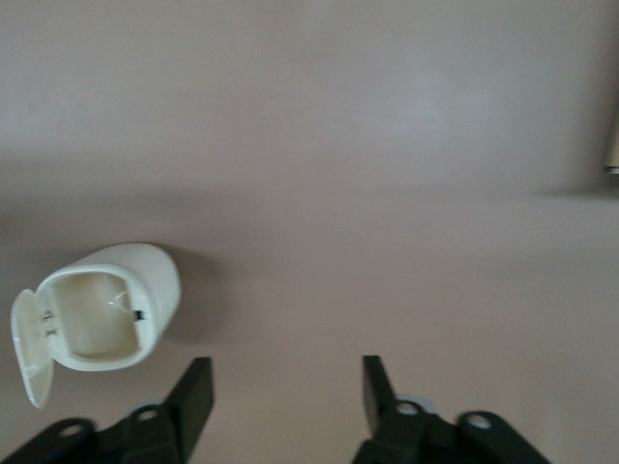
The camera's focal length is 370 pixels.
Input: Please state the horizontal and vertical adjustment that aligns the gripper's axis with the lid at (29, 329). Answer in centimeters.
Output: 29.8 cm to the left, then 8.2 cm down
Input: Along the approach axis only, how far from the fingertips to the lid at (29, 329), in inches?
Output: about 9.2 in
